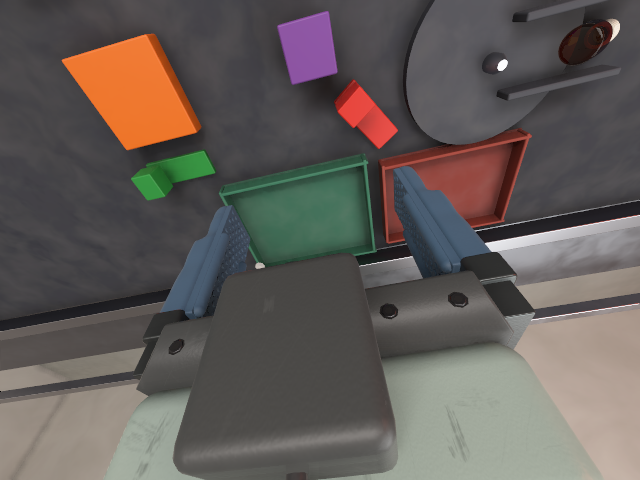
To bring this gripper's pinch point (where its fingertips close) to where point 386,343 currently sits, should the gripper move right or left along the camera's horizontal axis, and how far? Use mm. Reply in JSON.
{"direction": "right", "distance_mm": 19}

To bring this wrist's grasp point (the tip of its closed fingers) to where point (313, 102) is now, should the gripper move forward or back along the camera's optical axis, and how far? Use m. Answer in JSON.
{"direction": "forward", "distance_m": 0.170}

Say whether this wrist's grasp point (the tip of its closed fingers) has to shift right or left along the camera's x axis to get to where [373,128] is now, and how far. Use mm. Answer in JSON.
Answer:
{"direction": "right", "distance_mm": 75}

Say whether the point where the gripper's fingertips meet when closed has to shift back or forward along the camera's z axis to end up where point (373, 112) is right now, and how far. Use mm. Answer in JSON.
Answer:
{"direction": "forward", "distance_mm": 173}

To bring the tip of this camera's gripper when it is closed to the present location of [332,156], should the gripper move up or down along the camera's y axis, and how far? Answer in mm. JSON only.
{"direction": "up", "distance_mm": 102}

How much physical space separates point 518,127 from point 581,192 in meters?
0.200

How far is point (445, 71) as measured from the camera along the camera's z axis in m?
0.297

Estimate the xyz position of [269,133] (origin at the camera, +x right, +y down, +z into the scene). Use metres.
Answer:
(-0.069, -0.145, 0.349)

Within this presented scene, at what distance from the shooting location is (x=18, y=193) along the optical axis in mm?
388

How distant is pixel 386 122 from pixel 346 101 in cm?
8.1

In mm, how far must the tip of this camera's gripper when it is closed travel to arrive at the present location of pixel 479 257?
95

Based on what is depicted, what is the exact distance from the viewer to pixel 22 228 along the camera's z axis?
0.430 m

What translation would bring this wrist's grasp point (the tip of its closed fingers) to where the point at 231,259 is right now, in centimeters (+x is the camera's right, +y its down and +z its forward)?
(-4.4, 3.1, -2.2)

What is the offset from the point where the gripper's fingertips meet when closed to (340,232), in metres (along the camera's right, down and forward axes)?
(0.040, 0.007, 0.306)

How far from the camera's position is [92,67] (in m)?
0.274

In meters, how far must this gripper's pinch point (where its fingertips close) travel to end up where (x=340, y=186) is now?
0.256

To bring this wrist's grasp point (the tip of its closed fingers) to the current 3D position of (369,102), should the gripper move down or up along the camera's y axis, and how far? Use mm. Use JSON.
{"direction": "up", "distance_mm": 133}

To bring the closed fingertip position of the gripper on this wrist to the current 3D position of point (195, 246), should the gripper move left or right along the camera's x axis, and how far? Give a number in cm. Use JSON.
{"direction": "left", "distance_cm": 5.9}

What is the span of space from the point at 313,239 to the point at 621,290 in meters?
2.950

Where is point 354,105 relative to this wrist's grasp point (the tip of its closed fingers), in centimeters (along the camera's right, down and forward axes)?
(4.1, -13.0, 12.9)
